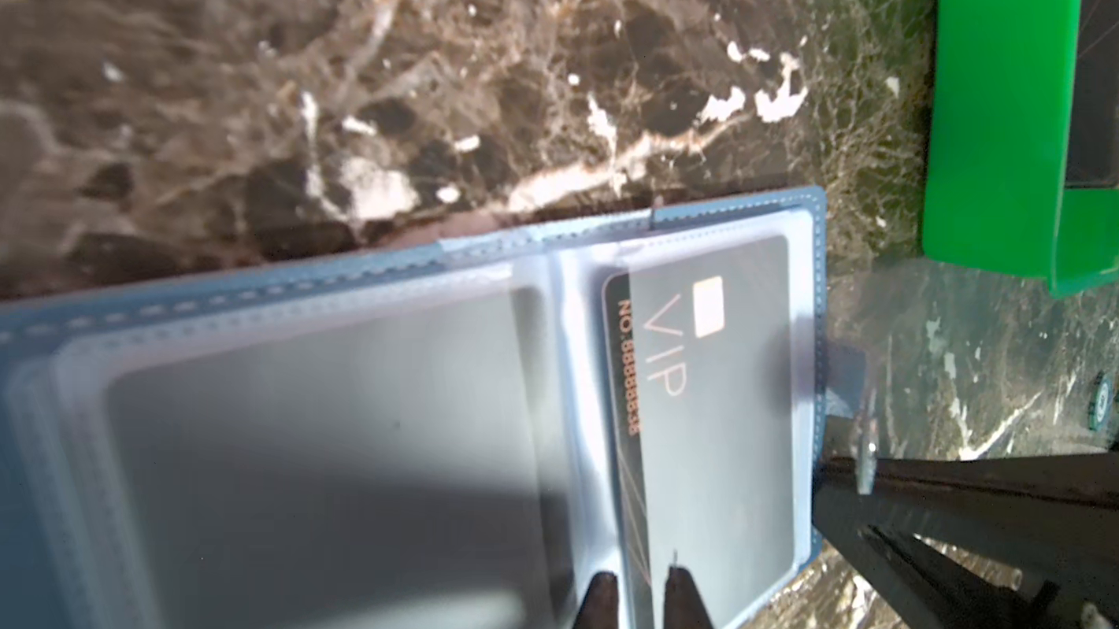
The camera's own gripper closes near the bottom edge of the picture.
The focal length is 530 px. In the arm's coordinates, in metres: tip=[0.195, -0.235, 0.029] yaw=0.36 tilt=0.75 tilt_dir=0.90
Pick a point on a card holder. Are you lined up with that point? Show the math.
Card holder: at (353, 428)
Where the gripper would land if lowered vertically: (595, 571)
Offset right in the picture ≈ -0.040 m
Offset up in the picture ≈ 0.036 m
Picture right, in the arm's axes = (cos(yaw), sin(yaw)) = (cos(0.36), sin(0.36)) = (0.936, 0.352)
Picture up, in the arm's axes = (-sin(yaw), cos(yaw)) = (-0.352, 0.936)
Move = offset right × picture right + offset up × picture up = -0.040 × (0.936, 0.352) + 0.036 × (-0.352, 0.936) = (-0.050, 0.020) m
Target = tip + move = (0.195, -0.235) + (-0.050, 0.020) = (0.145, -0.215) m
Distance to move = √((-0.050)² + 0.020²) = 0.054 m
Lined up (within 0.02 m)? 0.054 ≥ 0.02, so no
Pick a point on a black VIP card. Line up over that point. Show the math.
Black VIP card: at (713, 412)
Where the gripper would land if lowered vertically: (595, 571)
Offset right in the picture ≈ 0.031 m
Offset up in the picture ≈ 0.023 m
Picture right, in the arm's axes = (cos(yaw), sin(yaw)) = (cos(0.36), sin(0.36)) = (0.936, 0.352)
Picture up, in the arm's axes = (-sin(yaw), cos(yaw)) = (-0.352, 0.936)
Move = offset right × picture right + offset up × picture up = 0.031 × (0.936, 0.352) + 0.023 × (-0.352, 0.936) = (0.021, 0.032) m
Target = tip + move = (0.195, -0.235) + (0.021, 0.032) = (0.216, -0.203) m
Distance to move = √(0.021² + 0.032²) = 0.038 m
Lined up before the move (within 0.02 m)? 0.038 ≥ 0.02, so no
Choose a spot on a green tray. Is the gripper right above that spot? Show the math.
Green tray: at (993, 84)
Where the gripper would land if lowered vertically: (595, 571)
Offset right in the picture ≈ 0.136 m
Offset up in the picture ≈ 0.103 m
Picture right, in the arm's axes = (cos(yaw), sin(yaw)) = (cos(0.36), sin(0.36)) = (0.936, 0.352)
Picture up, in the arm's axes = (-sin(yaw), cos(yaw)) = (-0.352, 0.936)
Move = offset right × picture right + offset up × picture up = 0.136 × (0.936, 0.352) + 0.103 × (-0.352, 0.936) = (0.091, 0.144) m
Target = tip + move = (0.195, -0.235) + (0.091, 0.144) = (0.286, -0.091) m
Distance to move = √(0.091² + 0.144²) = 0.170 m
Lined up (within 0.02 m)? 0.170 ≥ 0.02, so no
